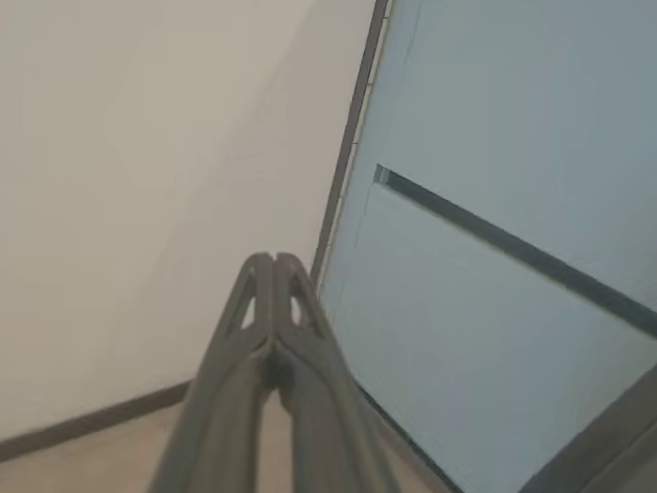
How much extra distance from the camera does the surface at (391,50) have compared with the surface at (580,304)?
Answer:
6 inches.
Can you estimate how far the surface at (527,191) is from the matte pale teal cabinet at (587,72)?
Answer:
6 inches.
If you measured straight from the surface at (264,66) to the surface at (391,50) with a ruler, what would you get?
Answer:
8 inches.
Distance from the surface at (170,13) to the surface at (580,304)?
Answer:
23 inches.
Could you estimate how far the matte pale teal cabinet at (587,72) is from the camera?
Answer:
20 inches.
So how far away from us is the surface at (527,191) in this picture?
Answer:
23 inches.
